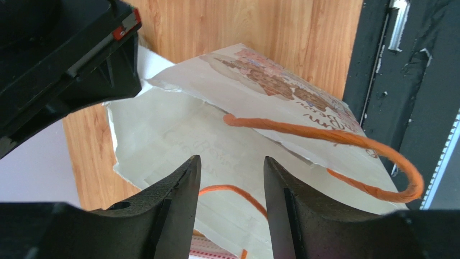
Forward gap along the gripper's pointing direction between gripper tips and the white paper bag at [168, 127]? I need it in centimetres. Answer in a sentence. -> The forward offset of the white paper bag at [168, 127] from the gripper's fingertips along the tool axis is 10.8 centimetres.
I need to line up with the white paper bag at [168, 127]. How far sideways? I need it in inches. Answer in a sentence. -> The left/right gap between the gripper fingers and the white paper bag at [168, 127] measures 3.2 inches to the left.
